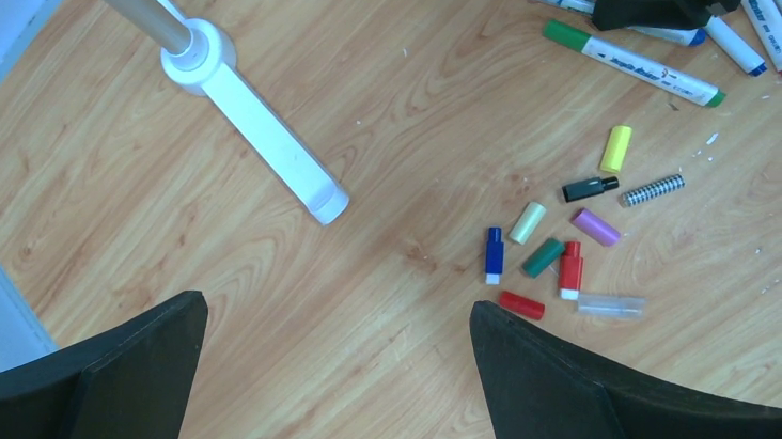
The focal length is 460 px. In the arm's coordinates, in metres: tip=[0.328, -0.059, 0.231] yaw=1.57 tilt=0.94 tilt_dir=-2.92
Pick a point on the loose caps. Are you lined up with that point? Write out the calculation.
Loose caps: pixel (572, 268)
Going straight down, the gripper lands at: (421, 281)
Error right in the picture ≈ 0.104 m
Error up in the picture ≈ 0.011 m
Picture right, in the arm's axes = (cos(yaw), sin(yaw)) = (cos(1.57), sin(1.57)) = (0.001, 1.000)
Picture up, in the arm's axes = (-sin(yaw), cos(yaw)) = (-1.000, 0.001)
Move = error right × picture right + error up × picture up = 0.104 × (0.001, 1.000) + 0.011 × (-1.000, 0.001) = (-0.011, 0.104) m
Goal = tip + move = (0.328, -0.059) + (-0.011, 0.104) = (0.317, 0.045) m
Distance to move = √((-0.011)² + 0.104²) = 0.105 m
Lined up (within 0.02 m)? 0.105 ≥ 0.02, so no
